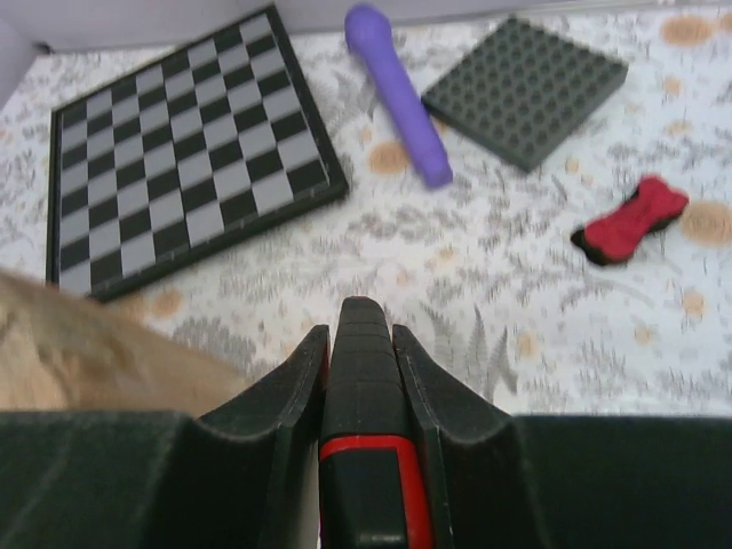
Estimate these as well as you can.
Input: need width of the dark grey studded plate at pixel (x=530, y=85)
A. 12.9 centimeters
B. 7.2 centimeters
Output: A
Input: Find the real distance, not the image one, between the purple cylinder at pixel (x=370, y=40) and the dark grey studded plate at pixel (x=530, y=85).
A. 16.4 centimeters
B. 24.8 centimeters
Output: A
Input: Could you estimate how far the dark grey studded plate at pixel (x=530, y=85) is from the camera?
A. 186.0 centimeters
B. 85.8 centimeters
C. 39.5 centimeters
Output: C
